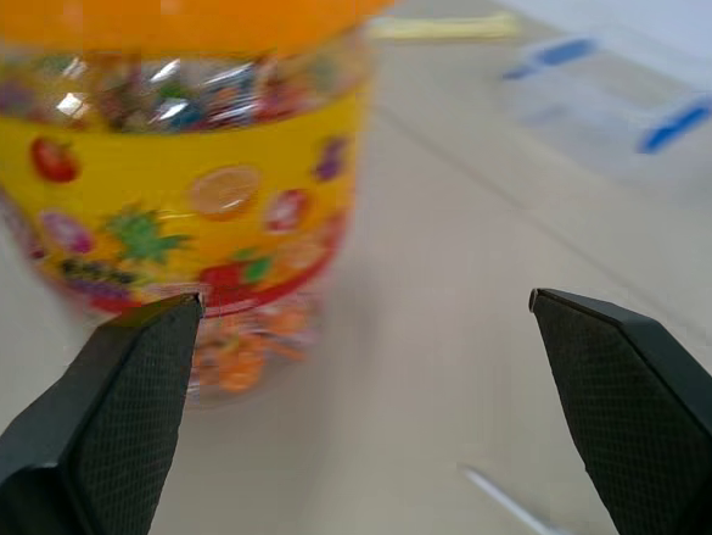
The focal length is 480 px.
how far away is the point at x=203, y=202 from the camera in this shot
0.113m

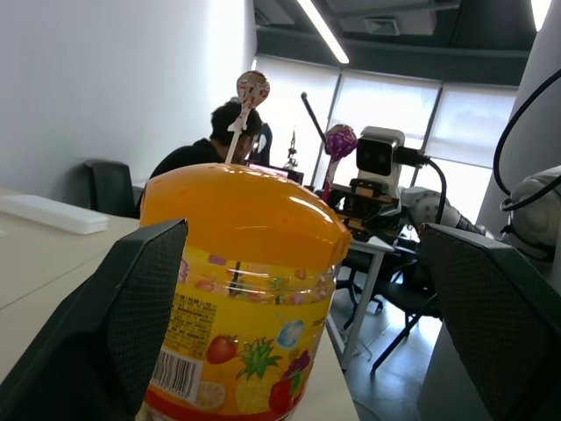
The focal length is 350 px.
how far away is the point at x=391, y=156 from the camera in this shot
0.381m

